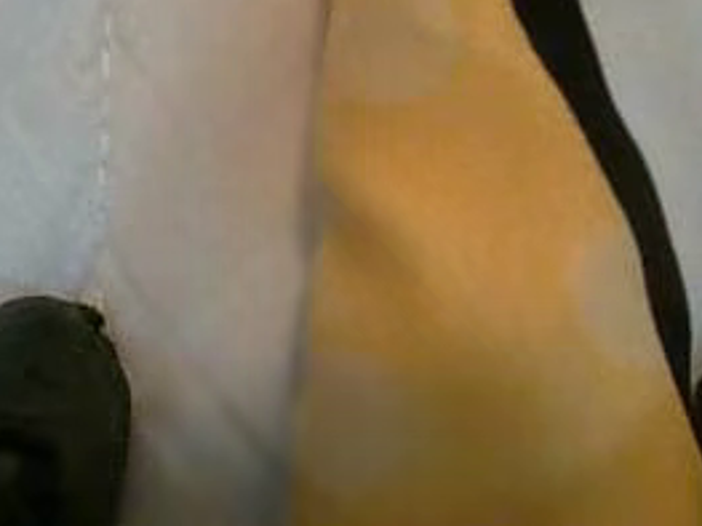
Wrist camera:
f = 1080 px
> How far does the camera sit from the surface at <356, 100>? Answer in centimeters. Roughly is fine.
9 centimeters
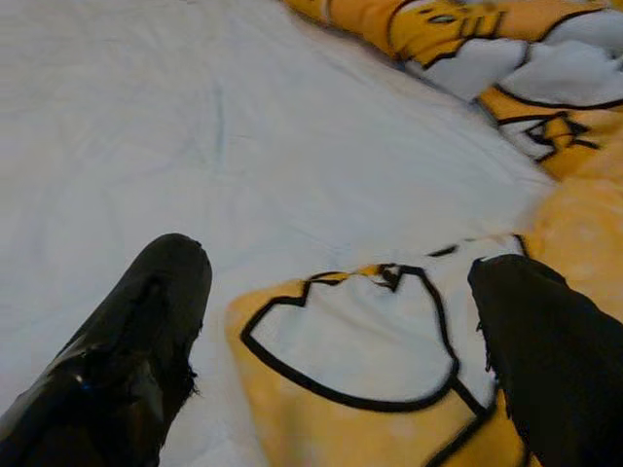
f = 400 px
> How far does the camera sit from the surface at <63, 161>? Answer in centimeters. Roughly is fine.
32 centimeters
